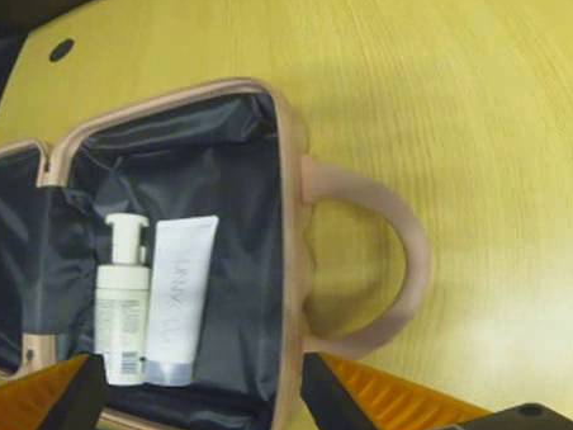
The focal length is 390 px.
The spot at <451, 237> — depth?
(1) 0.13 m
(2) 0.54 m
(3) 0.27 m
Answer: 3
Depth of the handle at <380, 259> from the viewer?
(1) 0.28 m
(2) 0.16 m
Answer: 1
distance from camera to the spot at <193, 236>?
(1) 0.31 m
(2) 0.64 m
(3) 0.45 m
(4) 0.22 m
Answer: 1
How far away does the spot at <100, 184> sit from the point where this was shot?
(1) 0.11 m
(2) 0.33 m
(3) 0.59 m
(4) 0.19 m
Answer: 2
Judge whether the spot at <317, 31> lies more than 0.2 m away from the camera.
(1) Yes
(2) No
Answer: 1
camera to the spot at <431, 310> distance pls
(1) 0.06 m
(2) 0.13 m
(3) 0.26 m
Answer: 3
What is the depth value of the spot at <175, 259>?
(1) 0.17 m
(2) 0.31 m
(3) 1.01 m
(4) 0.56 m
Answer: 2
